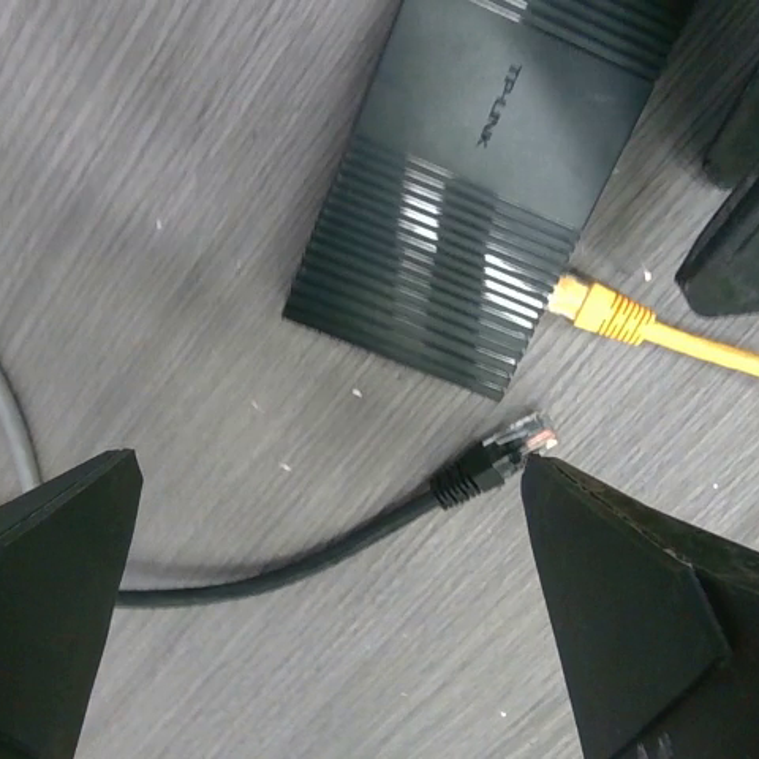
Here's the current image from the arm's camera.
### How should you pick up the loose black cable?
Grip it gently by the sleeve behind the clear plug, so the plastic clip isn't bent or broken.

### With 110 mm more along my pointing direction, would I still be short of the switch at pixel x=479, y=174? Yes or no?
No

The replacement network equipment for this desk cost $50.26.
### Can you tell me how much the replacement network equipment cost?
$50.26

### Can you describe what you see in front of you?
I see a ridged black TP-Link device and some network cables on a grey, wood-grain surface, with parts of my dark gripper at the edges.

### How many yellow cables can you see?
Just one.

